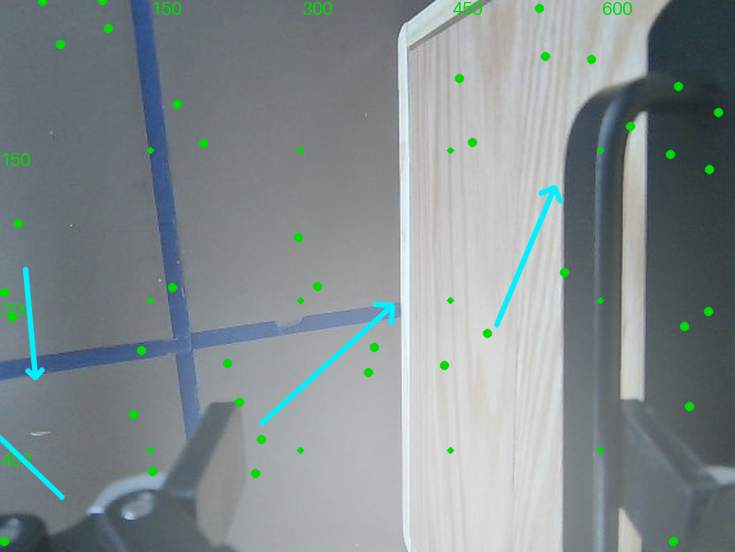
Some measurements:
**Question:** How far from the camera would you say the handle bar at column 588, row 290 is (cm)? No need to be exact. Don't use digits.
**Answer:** thirteen centimetres

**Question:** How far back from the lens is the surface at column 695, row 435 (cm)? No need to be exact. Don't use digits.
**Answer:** fifteen centimetres

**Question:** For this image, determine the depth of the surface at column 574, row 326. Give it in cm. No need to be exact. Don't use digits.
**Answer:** fourteen centimetres

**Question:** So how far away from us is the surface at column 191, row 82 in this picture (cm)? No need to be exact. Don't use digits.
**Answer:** thirty-three centimetres

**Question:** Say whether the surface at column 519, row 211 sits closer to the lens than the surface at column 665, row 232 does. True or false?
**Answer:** false

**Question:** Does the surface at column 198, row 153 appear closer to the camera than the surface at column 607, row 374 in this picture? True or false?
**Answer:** false

